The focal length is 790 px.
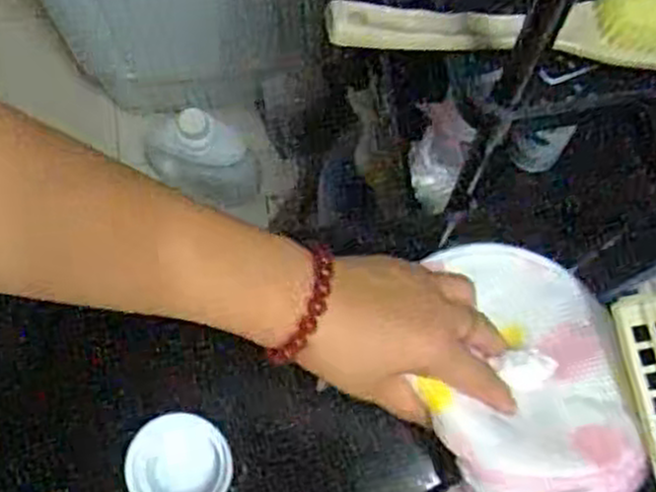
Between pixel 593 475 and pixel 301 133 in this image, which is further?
pixel 301 133

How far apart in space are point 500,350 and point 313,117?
0.605 meters

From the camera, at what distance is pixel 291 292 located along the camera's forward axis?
392mm

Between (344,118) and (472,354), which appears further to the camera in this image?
(344,118)

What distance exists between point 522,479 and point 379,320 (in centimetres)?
11.8

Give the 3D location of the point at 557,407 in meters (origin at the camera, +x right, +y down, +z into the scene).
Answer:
(0.135, 0.095, 0.469)

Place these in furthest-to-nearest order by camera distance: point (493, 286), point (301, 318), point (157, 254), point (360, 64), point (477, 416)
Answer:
point (360, 64), point (493, 286), point (477, 416), point (301, 318), point (157, 254)

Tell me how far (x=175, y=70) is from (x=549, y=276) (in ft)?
2.445

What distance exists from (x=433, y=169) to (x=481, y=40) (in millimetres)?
298

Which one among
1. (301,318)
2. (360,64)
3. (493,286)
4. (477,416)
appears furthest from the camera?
(360,64)

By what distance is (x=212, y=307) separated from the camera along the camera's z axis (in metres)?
0.377

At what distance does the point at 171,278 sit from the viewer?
0.366 meters

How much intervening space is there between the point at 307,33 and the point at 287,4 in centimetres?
4.3

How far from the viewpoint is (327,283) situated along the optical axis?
40.1cm

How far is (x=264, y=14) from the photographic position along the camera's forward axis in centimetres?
100.8

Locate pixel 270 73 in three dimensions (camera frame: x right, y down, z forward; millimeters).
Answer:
(-73, -220, 1015)

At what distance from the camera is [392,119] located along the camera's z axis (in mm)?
976

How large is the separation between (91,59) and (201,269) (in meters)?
0.843

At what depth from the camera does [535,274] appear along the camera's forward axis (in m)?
0.509

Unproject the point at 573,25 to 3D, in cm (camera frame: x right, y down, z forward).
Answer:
(12.4, -11.2, 40.6)

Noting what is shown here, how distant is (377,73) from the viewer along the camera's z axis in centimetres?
95.4

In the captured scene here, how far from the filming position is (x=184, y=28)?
105.2 cm

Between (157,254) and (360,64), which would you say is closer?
(157,254)
